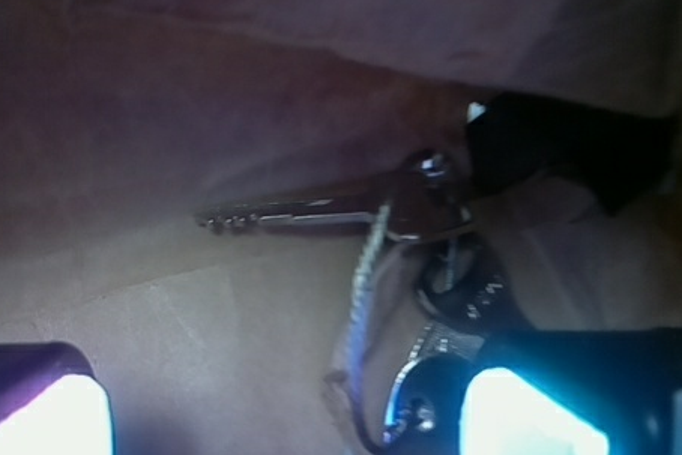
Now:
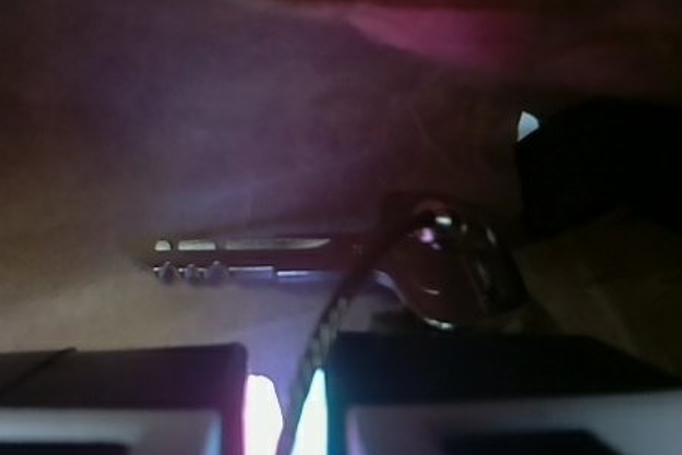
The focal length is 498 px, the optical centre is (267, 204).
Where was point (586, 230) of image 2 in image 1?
[518, 188]
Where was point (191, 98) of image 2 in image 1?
[231, 94]
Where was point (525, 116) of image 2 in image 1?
[473, 104]
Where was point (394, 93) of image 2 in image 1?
[374, 89]
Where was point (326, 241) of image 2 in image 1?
[331, 200]
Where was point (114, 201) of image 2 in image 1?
[177, 166]
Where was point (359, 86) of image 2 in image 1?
[348, 84]
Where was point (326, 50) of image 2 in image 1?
[324, 59]
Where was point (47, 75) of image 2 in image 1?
[136, 79]
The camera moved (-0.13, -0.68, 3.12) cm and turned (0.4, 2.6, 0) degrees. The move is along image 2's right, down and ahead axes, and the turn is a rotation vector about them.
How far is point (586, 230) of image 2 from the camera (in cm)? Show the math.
Same point in image 1: (518, 188)
Lens distortion: too large to triangulate
Depth ≈ 7.6 cm
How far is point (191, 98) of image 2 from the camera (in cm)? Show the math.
Same point in image 1: (231, 94)
Lens distortion: small
Corrected for the turn = (231, 94) rotated by (-0.4, -2.6, 0) degrees = (208, 97)
Disparity in x = 208 - 191 = 17 px
Pixels from centre = 208 - 267 = -59 px
Depth = (focal length * move right - pixels from centre * move ahead) / disparity = (498 * (-0.13) - (-59) * 3.12) / 17 = (-64.74 - (-184.08)) / 17 = 119.34 / 17 = 7.0 cm
